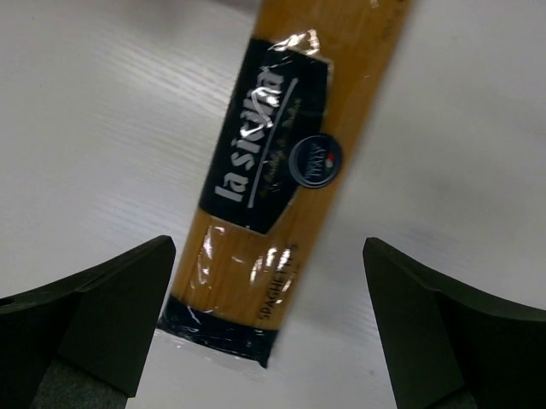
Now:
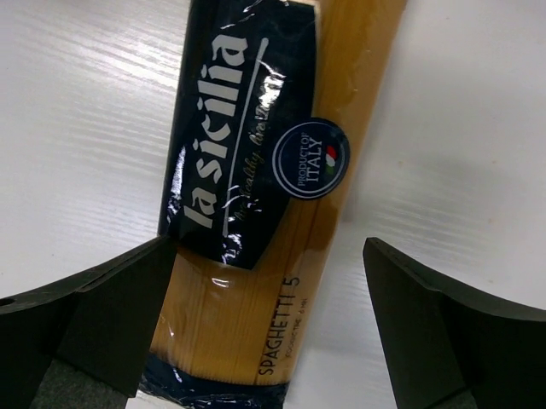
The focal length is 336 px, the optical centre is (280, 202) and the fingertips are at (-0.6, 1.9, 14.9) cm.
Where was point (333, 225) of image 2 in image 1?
[326, 208]
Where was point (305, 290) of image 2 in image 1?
[301, 256]
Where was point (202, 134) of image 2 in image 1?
[239, 135]
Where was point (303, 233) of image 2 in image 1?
[304, 211]
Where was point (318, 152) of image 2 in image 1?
[322, 156]
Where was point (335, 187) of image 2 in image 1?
[331, 182]
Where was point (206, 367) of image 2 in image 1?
[218, 308]
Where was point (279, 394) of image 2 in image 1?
[269, 340]
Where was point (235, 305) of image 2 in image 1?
[249, 259]
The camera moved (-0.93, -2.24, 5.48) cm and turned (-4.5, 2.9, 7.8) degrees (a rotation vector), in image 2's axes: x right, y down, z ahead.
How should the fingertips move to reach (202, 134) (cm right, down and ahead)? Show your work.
In image 1: (239, 135)
Lens distortion: small
With the camera's turn undone = (239, 135) rotated by (4.5, -2.9, -7.8) degrees = (210, 114)
Disparity in y = 114 − 134 = -20 px
Pixels from centre = 114 − 202 = -88 px
Depth = (focal length × move down − pixels from centre × move ahead) ÷ disparity = (336 × (-2.24) − (-88) × 5.48) ÷ (-20) = (-752.64 − (-482.24)) ÷ (-20) = -270.4 ÷ (-20) = 13.5 cm
Right of the camera = (x − centre x) × depth ÷ focal length = (202 − 280) × 13.5 ÷ 336 = -3.1 cm
Down from the camera = (y − centre y) × depth ÷ focal length = (134 − 202) × 13.5 ÷ 336 = -2.7 cm
From the fingertips = (right, down, depth) − fingertips = (-3.1, -2.7, 13.5) − (-0.6, 1.9, 14.9) = (-2.5, -4.6, -1.4) cm
Between the fingers? no
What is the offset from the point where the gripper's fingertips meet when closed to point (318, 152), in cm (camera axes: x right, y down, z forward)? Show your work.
In image 1: (322, 156)
Lens distortion: small
With the camera's turn undone = (322, 156) rotated by (4.5, -2.9, -7.8) degrees = (297, 125)
Disparity in y = 125 − 152 = -27 px
Pixels from centre = 125 − 202 = -77 px
Depth = (focal length × move down − pixels from centre × move ahead) ÷ disparity = (336 × (-2.24) − (-77) × 5.48) ÷ (-27) = (-752.64 − (-421.96)) ÷ (-27) = -330.68 ÷ (-27) = 12.2 cm
Right of the camera = (x − centre x) × depth ÷ focal length = (318 − 280) × 12.2 ÷ 336 = 1.4 cm
Down from the camera = (y − centre y) × depth ÷ focal length = (152 − 202) × 12.2 ÷ 336 = -1.8 cm
From the fingertips = (right, down, depth) − fingertips = (1.4, -1.8, 12.2) − (-0.6, 1.9, 14.9) = (2.0, -3.7, -2.7) cm
Between the fingers? no
